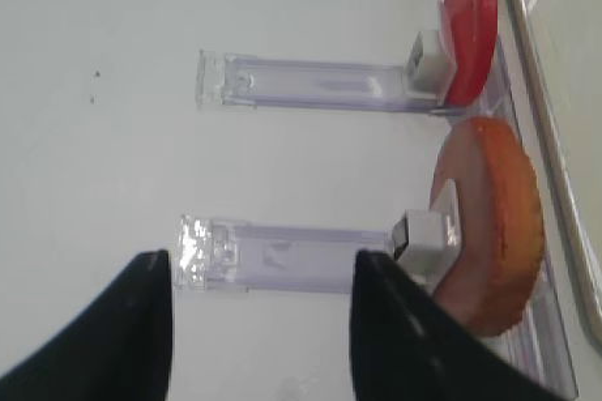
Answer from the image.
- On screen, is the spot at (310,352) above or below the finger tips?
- In the picture, the spot at (310,352) is below the finger tips.
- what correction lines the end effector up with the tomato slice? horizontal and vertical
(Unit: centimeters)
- Along its own axes, the gripper should go toward the tomato slice by 11.2 centimetres to the right and 0.8 centimetres up.
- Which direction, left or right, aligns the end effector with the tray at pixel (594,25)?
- To reach the tray at pixel (594,25), the hand has to go right.
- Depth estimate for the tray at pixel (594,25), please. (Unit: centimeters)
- Seen from the camera, the tray at pixel (594,25) lies at a depth of 42.5 centimetres.
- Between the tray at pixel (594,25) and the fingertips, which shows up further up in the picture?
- The tray at pixel (594,25) is further up in the picture.
